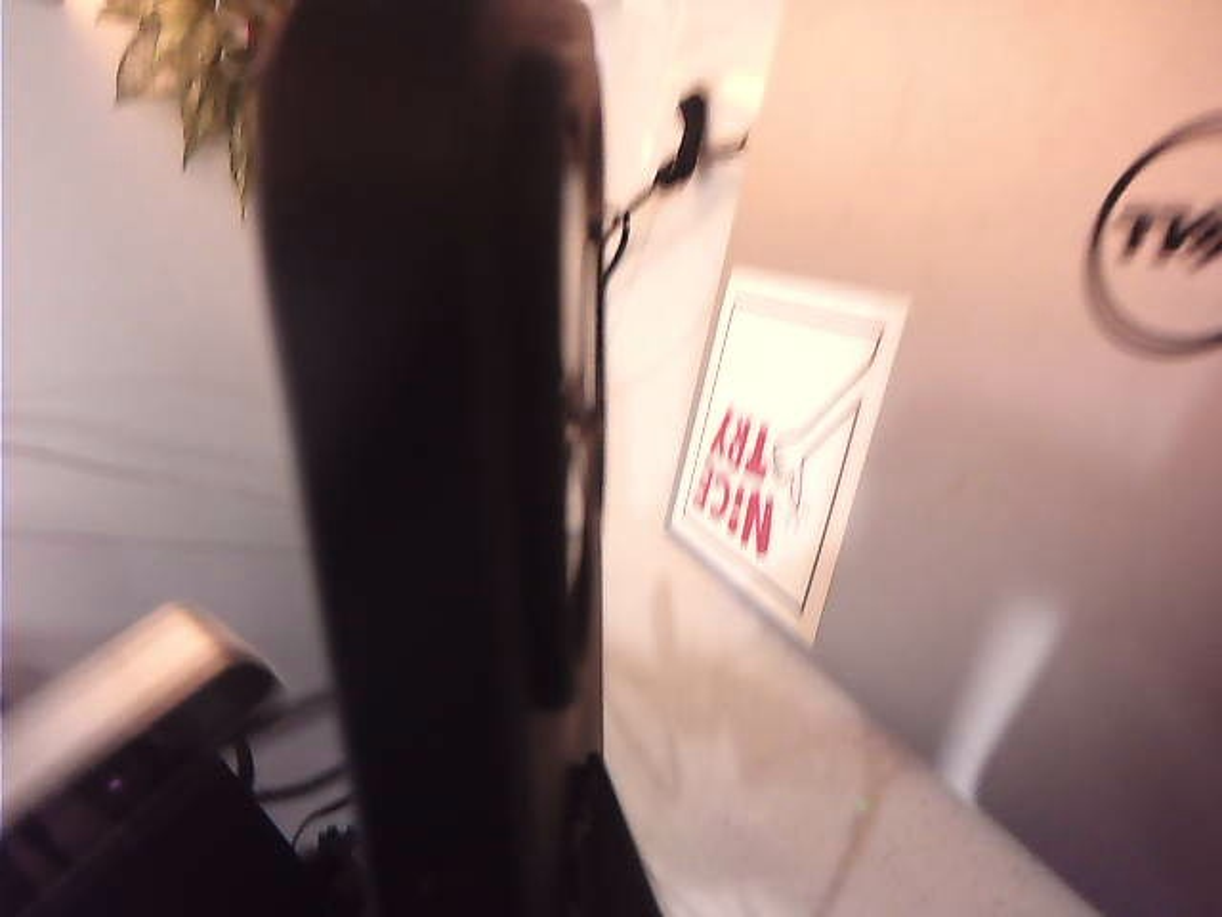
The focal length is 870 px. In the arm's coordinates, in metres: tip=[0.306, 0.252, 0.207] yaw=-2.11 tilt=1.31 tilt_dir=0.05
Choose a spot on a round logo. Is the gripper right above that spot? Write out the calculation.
Round logo: pixel (1156, 239)
Going straight down, the gripper lands at: (1157, 812)
Error right in the picture: about 0.024 m
Error up in the picture: about 0.091 m
Picture right, in the arm's axes = (cos(yaw), sin(yaw)) = (cos(-2.11), sin(-2.11)) = (-0.513, -0.858)
Picture up, in the arm's axes = (-sin(yaw), cos(yaw)) = (0.858, -0.513)
Move = error right * picture right + error up * picture up = 0.024 * (-0.513, -0.858) + 0.091 * (0.858, -0.513) = (0.066, -0.067) m
New position = tip + move = (0.306, 0.252) + (0.066, -0.067) = (0.372, 0.185) m
Length of the move = sqrt(0.066^2 + (-0.067)^2) = 0.094 m
Lined up (within 0.02 m)? 0.094 >= 0.02, so no
